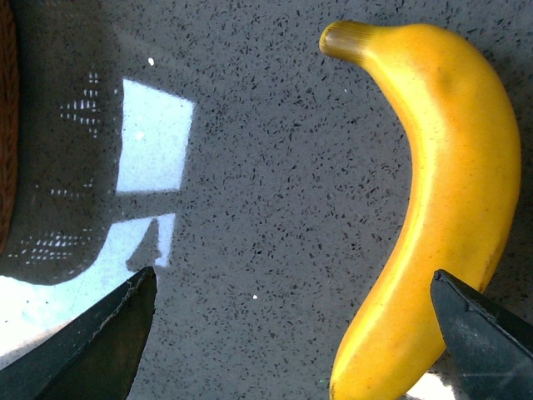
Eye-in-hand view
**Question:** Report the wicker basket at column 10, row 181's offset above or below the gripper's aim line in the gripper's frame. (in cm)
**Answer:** down by 4.7 cm

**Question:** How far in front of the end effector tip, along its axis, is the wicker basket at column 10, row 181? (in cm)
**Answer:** 16.1 cm

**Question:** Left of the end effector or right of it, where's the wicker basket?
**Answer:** left

